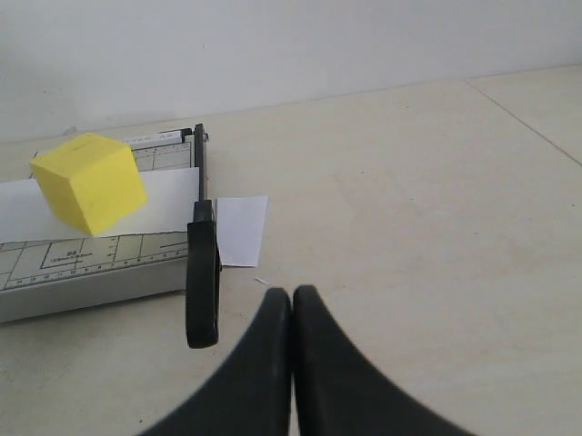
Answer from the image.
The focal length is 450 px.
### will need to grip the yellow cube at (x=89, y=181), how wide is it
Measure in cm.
8

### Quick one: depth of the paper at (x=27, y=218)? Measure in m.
0.42

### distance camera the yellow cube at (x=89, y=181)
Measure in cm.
37

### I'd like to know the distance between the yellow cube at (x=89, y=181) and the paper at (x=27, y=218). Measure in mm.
101

